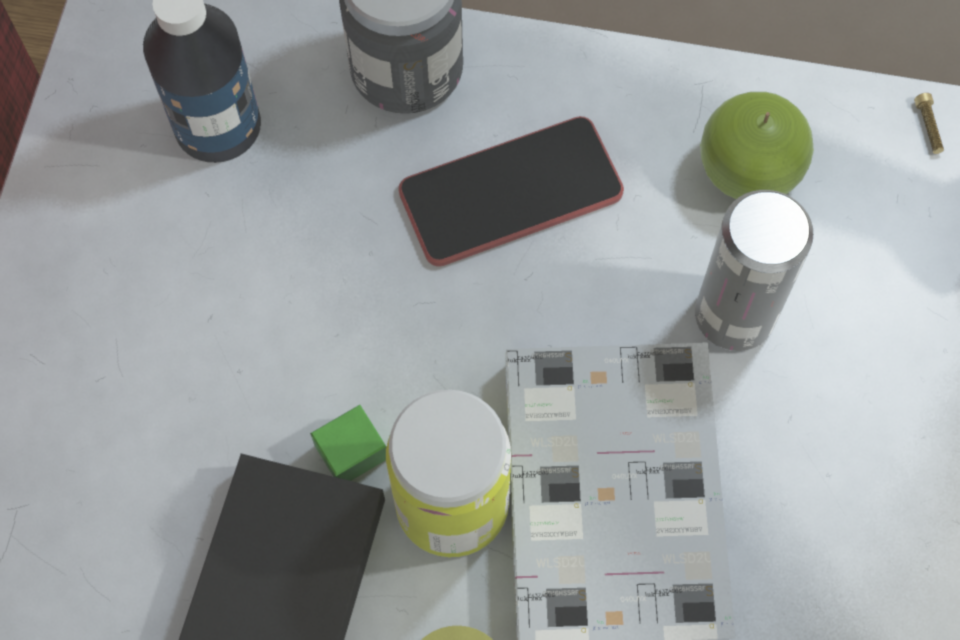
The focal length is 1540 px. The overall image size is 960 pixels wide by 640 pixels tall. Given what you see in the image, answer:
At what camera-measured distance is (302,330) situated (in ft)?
3.314

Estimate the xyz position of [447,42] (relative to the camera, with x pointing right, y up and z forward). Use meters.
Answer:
(-0.021, 0.181, 1.007)

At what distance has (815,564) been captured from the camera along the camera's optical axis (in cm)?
95.0

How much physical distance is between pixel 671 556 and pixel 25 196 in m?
0.497

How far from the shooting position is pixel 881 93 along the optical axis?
1.075 meters

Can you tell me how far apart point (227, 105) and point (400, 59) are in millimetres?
116

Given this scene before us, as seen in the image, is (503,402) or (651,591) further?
(503,402)

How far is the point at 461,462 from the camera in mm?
846

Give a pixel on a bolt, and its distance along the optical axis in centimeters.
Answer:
[929,120], 105.7 centimeters

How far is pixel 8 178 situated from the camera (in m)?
1.053

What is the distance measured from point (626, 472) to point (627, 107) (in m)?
0.275

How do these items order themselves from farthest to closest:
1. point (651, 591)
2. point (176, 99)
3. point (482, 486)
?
1. point (176, 99)
2. point (651, 591)
3. point (482, 486)

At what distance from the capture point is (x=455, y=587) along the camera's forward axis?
3.102ft

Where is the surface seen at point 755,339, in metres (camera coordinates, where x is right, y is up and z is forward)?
(0.176, -0.012, 0.983)

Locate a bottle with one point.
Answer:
(202, 79)

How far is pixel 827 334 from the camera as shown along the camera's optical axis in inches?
39.66

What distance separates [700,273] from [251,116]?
319mm

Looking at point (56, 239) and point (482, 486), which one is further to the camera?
point (56, 239)

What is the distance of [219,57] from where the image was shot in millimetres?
960
